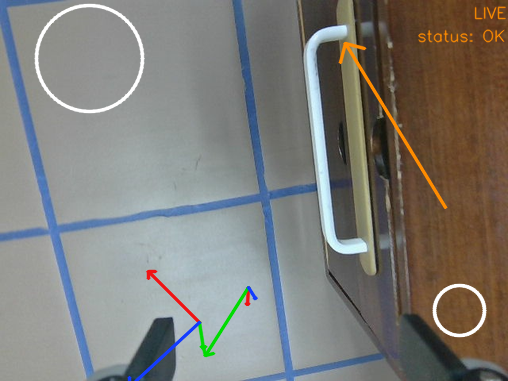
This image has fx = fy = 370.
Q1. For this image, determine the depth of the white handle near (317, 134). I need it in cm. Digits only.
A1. 27.1

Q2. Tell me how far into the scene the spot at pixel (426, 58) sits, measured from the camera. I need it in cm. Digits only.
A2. 21.2

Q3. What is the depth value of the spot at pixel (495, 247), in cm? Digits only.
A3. 23.8

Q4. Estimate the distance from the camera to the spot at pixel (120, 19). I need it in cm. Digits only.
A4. 38.5

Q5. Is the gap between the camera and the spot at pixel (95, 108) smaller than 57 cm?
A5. Yep

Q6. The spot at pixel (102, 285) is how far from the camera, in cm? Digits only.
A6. 43.2

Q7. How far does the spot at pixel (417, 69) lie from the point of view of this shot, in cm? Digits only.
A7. 21.2

